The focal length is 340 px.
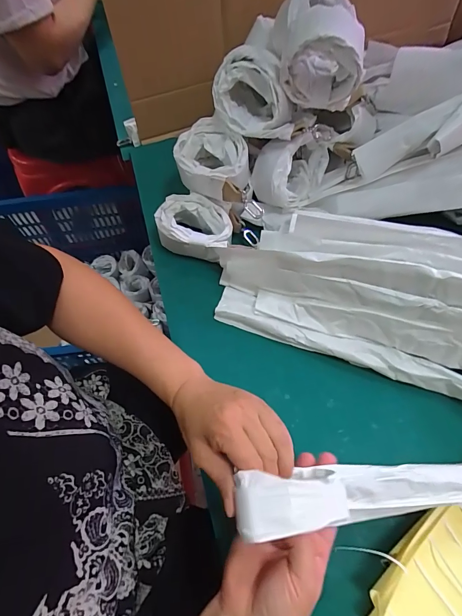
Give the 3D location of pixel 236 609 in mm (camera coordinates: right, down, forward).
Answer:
(3, 232, 272)

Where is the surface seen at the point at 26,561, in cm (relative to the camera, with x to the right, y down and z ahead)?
(-11.4, 14.1, 18.7)

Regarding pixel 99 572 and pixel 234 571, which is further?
pixel 234 571

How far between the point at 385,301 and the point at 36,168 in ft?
3.342

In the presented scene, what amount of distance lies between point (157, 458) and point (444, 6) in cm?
88.5

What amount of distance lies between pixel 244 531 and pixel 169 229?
1.136 ft

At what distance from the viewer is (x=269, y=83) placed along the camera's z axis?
1.359 feet

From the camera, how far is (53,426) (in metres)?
0.234

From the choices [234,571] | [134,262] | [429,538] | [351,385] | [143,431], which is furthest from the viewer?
[134,262]

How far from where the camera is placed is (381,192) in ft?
1.485

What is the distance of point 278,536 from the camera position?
247 millimetres

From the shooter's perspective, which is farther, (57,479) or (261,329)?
(261,329)

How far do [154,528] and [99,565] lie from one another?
216 millimetres

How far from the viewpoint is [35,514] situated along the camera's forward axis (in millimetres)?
200

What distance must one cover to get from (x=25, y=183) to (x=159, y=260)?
2.588ft

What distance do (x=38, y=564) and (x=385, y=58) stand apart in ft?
2.198

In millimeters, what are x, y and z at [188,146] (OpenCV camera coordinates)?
(-61, -229, 472)

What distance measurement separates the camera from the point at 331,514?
0.258 meters

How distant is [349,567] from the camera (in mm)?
348

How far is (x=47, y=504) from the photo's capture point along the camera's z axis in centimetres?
20.8

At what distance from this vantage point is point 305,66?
1.364 ft

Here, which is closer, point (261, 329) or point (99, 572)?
point (99, 572)

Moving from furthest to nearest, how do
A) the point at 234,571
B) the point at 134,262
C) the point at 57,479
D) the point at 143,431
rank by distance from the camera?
the point at 134,262
the point at 143,431
the point at 234,571
the point at 57,479
